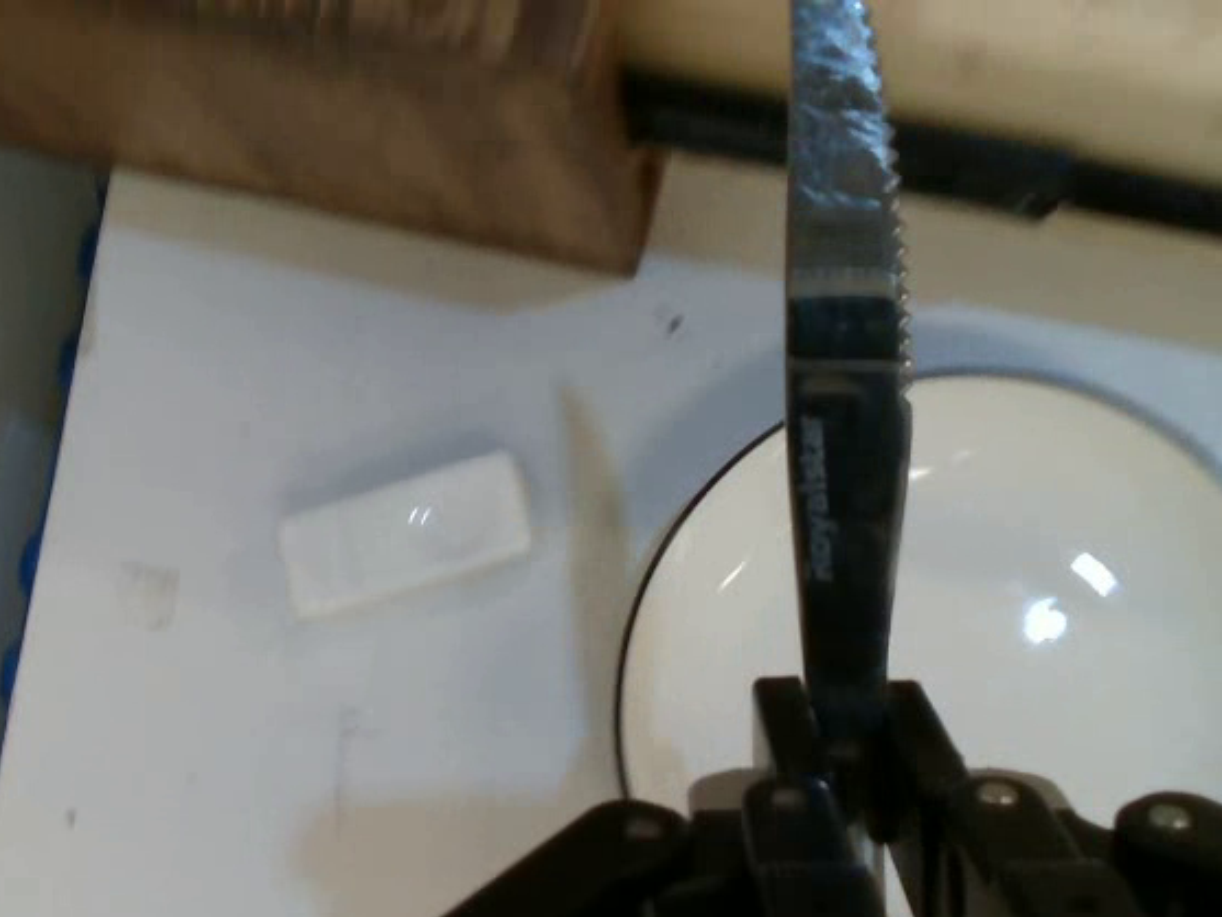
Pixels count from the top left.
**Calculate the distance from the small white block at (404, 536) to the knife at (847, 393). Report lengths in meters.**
0.247 meters

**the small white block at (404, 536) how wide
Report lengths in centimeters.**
3.2 centimeters

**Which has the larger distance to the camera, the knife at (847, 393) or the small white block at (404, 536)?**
The small white block

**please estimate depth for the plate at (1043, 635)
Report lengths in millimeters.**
371 millimeters

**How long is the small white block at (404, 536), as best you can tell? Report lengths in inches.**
2.9 inches

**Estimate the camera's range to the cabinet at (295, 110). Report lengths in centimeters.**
31.7 centimeters

